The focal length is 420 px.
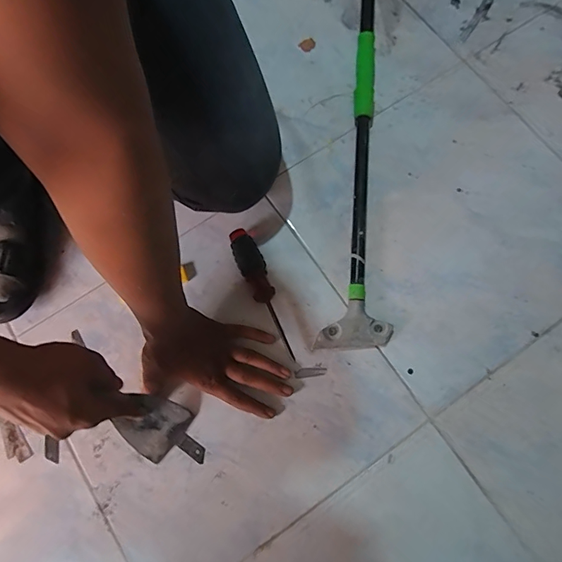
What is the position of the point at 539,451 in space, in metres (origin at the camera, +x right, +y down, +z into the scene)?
(0.315, 0.208, 0.511)

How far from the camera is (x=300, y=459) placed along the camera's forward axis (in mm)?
516

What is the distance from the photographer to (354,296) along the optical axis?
554mm

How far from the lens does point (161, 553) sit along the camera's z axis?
49.3 centimetres

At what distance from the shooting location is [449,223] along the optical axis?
23.44 inches

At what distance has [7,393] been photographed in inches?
14.19

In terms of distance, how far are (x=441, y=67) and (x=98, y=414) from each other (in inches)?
27.10

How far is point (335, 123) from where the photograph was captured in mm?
641

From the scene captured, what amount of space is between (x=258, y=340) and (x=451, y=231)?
1.022 feet

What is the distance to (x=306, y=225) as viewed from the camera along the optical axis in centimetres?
60.3

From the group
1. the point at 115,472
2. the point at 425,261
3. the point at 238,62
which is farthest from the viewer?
the point at 425,261

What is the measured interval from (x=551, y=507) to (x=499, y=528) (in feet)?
0.224

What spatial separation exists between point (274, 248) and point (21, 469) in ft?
1.399

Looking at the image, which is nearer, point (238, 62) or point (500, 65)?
point (238, 62)

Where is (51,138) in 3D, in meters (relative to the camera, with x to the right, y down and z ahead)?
(-0.134, -0.083, 0.243)

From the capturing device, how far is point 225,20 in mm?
451

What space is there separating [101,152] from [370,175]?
43.9 cm

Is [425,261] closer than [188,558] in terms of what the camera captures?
No

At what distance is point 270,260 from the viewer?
586 mm

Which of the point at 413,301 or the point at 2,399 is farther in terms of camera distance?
the point at 413,301

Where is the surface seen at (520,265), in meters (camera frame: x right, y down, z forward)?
(0.331, -0.021, 0.577)

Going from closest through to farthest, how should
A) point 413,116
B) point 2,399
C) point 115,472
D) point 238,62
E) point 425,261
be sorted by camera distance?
point 2,399, point 238,62, point 115,472, point 425,261, point 413,116

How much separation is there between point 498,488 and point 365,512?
16.2 cm
